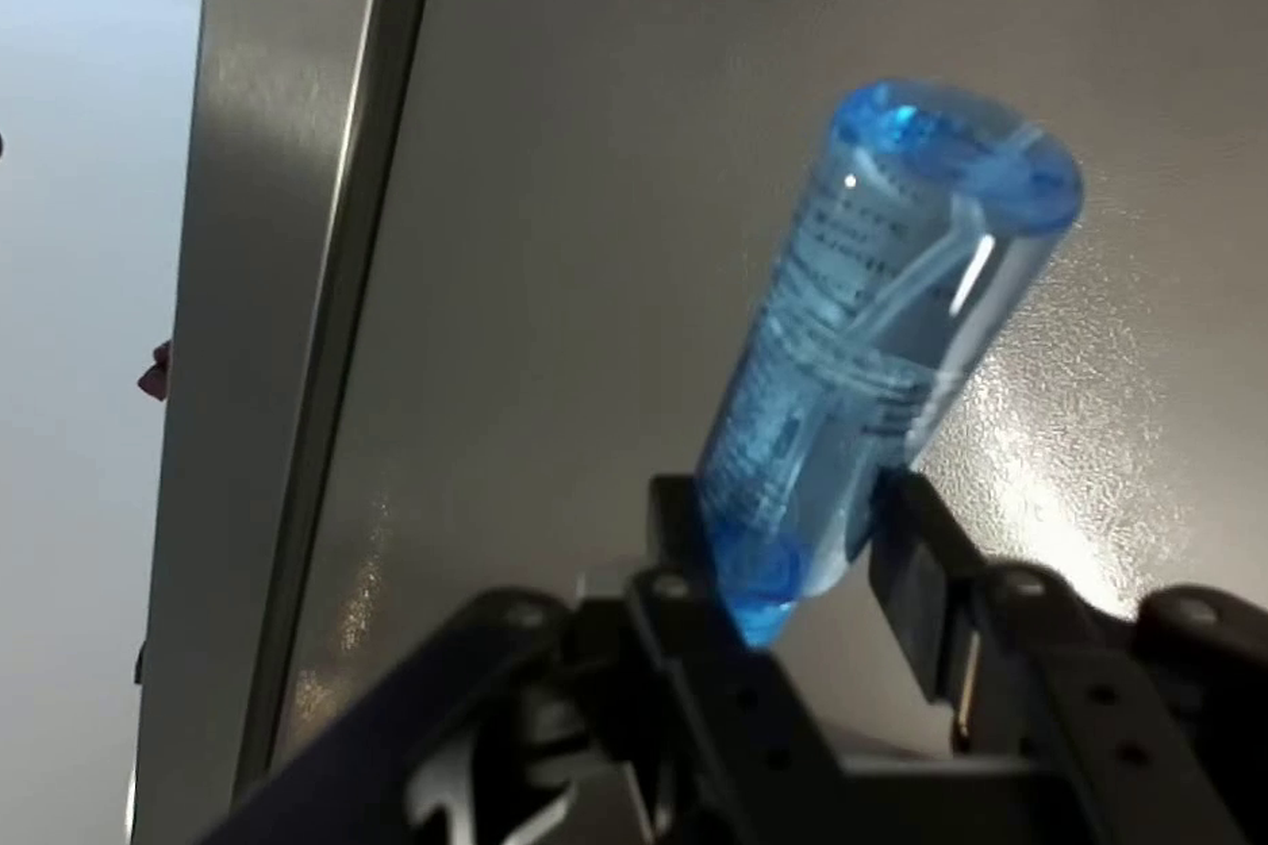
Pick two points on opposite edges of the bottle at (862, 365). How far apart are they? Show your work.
Physical size ≈ 3.1 cm
Opposite edges: (762, 300), (942, 417)
Apparent size = √((942 − 762)² + (417 − 300)²) = 215 px
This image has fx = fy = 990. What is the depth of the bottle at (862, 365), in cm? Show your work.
Distance from the camera = focal length × physical size ÷ apparent size = 990 × 3.1 ÷ 215 = 14.3 cm
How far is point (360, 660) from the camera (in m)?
0.55
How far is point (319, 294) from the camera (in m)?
0.44
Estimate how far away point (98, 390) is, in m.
2.32
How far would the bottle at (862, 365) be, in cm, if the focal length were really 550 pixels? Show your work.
Distance from the camera = focal length × physical size ÷ apparent size = 550 × 3.1 ÷ 215 = 7.9 cm
